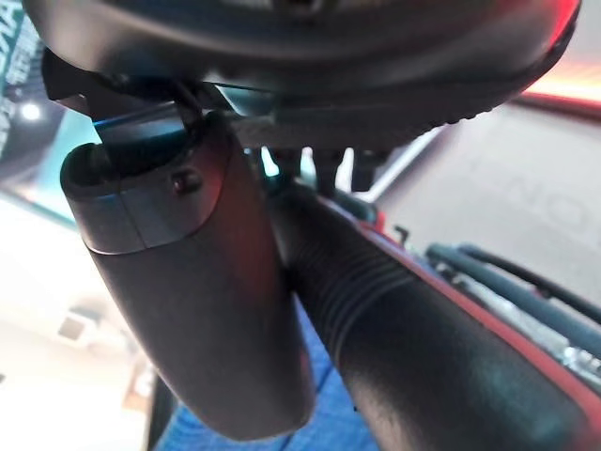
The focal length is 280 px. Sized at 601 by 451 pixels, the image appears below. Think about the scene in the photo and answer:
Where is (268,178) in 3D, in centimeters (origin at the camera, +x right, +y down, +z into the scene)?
(-1.4, -2.4, 12.0)

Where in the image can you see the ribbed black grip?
(412, 329)

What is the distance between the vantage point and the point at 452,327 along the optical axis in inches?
2.11

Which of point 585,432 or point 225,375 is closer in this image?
point 585,432

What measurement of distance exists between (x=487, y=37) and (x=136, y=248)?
0.076m

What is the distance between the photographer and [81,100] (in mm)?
56

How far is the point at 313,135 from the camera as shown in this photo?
7.9 centimetres

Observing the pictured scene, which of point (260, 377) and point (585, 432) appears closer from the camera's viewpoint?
point (585, 432)

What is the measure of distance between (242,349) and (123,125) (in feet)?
0.185

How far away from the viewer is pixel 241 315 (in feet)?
0.216

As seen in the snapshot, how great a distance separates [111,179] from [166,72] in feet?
0.091

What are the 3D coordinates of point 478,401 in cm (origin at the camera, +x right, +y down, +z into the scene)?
(3.2, 3.0, 5.1)

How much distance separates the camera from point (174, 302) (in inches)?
2.42

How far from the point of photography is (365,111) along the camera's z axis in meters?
0.066

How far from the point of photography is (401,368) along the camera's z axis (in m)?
0.053

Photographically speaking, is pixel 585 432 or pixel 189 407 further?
pixel 189 407

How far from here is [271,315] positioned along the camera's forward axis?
70mm
